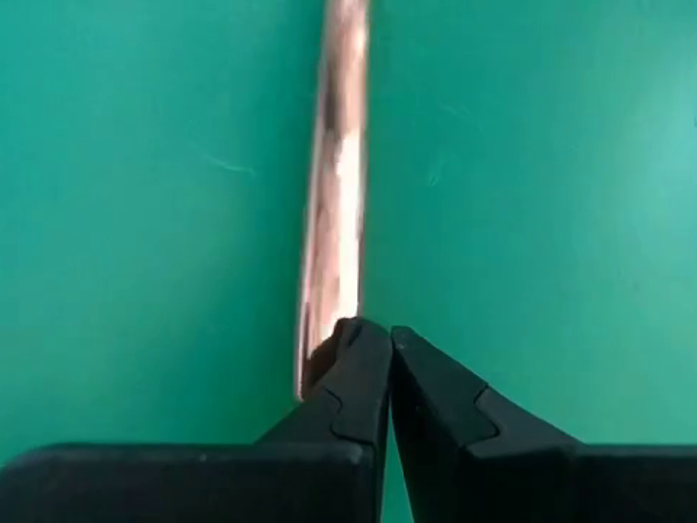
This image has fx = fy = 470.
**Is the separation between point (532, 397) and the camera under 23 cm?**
Yep

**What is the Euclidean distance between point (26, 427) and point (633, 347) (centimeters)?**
13.3 cm

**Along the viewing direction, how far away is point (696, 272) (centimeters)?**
12.3 cm

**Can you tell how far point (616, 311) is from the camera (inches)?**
4.6 in

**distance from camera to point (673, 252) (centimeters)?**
12.2 cm

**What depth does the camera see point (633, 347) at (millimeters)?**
116 mm

